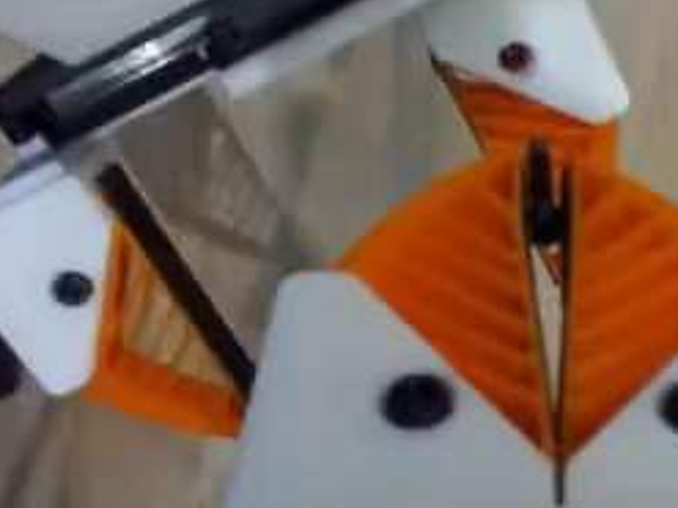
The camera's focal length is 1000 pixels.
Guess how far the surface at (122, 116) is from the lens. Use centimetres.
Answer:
26.3 centimetres
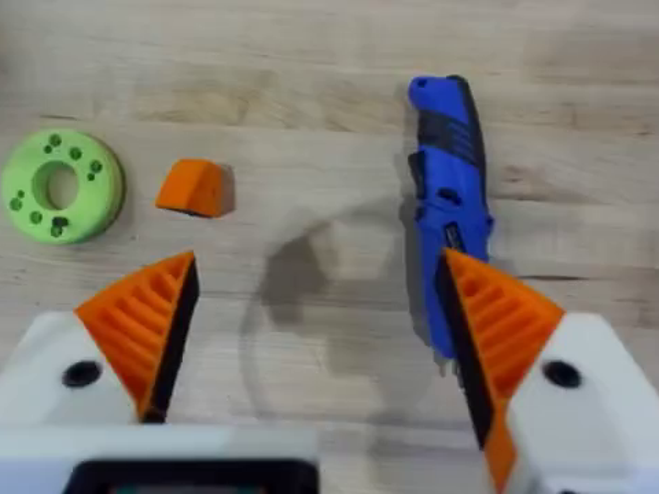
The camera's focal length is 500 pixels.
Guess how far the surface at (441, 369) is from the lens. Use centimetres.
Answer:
39.5 centimetres
